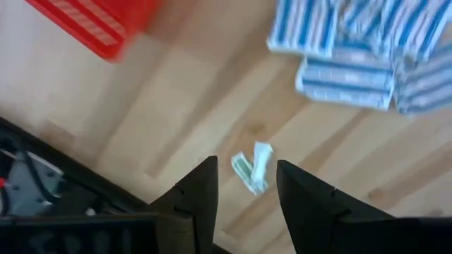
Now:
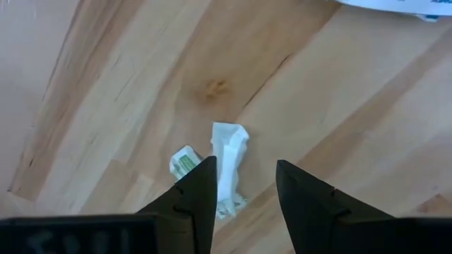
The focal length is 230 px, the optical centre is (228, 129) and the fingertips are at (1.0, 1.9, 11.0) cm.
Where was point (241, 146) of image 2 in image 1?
[268, 154]
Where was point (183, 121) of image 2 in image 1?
[241, 140]
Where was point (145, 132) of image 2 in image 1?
[222, 145]
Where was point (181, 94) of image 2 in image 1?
[243, 128]
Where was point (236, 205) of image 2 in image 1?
[264, 186]
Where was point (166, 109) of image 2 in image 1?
[234, 134]
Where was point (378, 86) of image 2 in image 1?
[335, 129]
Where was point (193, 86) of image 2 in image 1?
[248, 125]
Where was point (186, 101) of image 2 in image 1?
[244, 131]
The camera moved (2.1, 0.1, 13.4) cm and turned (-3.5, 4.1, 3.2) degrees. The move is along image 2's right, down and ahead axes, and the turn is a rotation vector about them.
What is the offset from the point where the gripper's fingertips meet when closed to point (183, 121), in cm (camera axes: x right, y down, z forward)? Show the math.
Same point in image 1: (241, 140)
Lens distortion: small
Without the rotation = (241, 140) rotated by (3.5, -4.1, -3.2) degrees = (225, 126)
Shift in x = 225 - 183 = 42 px
Pixels from centre = 225 - 228 = -3 px
Depth = (focal length * move right - pixels from centre * move ahead) / shift = (230 * 2.1 - (-3) * 13.4) / 42 = (483 - (-40.2)) / 42 = 523.2 / 42 = 12.5 cm
Right of the camera = (x - centre x) * depth / focal length = (183 - 228) * 12.5 / 230 = -2.4 cm
Down from the camera = (y - centre y) * depth / focal length = (121 - 129) * 12.5 / 230 = -0.4 cm
Offset = (right, down, depth) - fingertips = (-2.4, -0.4, 12.5) - (1.0, 1.9, 11.0) = (-3.4, -2.3, 1.5) cm
Between the fingers? no
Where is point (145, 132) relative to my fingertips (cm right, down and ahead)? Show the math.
Same point in image 1: (222, 145)
Lens distortion: small
Without the rotation = (222, 145) rotated by (3.5, -4.1, -3.2) degrees = (206, 132)
Shift in x = 206 - 145 = 61 px
Pixels from centre = 206 - 228 = -22 px
Depth = (focal length * move right - pixels from centre * move ahead) / shift = (230 * 2.1 - (-22) * 13.4) / 61 = (483 - (-294.8)) / 61 = 777.8 / 61 = 12.8 cm
Right of the camera = (x - centre x) * depth / focal length = (145 - 228) * 12.8 / 230 = -4.6 cm
Down from the camera = (y - centre y) * depth / focal length = (132 - 129) * 12.8 / 230 = 0.2 cm
Offset = (right, down, depth) - fingertips = (-4.6, 0.2, 12.8) - (1.0, 1.9, 11.0) = (-5.6, -1.7, 1.8) cm
Between the fingers? no
